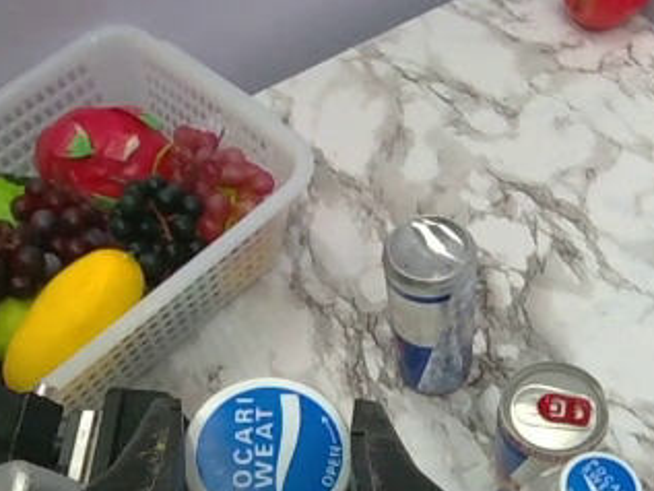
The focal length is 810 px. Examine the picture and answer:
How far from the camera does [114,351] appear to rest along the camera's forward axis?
50.5 centimetres

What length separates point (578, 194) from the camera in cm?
63.9

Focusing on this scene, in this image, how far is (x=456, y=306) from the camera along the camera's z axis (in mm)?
467

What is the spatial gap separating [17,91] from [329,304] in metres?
0.298

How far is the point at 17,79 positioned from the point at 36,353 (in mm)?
261

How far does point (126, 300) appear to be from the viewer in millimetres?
507

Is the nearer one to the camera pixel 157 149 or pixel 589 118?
pixel 157 149

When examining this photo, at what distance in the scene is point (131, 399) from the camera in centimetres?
21.5

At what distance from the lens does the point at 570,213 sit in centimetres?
62.8

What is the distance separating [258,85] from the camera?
80.8cm

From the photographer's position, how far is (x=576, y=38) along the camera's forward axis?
748 millimetres

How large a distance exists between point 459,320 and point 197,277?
164 mm

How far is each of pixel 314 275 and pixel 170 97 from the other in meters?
0.185

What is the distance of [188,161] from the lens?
0.593 meters

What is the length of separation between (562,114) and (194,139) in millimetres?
308

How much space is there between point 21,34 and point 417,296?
40.4cm

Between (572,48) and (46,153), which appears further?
(572,48)

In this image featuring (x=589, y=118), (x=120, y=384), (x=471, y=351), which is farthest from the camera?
(x=589, y=118)

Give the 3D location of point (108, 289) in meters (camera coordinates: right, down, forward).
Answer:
(-0.136, 0.028, 0.500)

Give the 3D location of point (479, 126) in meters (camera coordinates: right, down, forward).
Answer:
(0.128, -0.099, 0.697)

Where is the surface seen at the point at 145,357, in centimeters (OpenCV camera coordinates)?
(-12.8, 8.0, 56.6)

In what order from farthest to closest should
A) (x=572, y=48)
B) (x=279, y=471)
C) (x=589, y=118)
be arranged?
(x=572, y=48) > (x=589, y=118) > (x=279, y=471)

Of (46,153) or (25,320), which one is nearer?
(25,320)
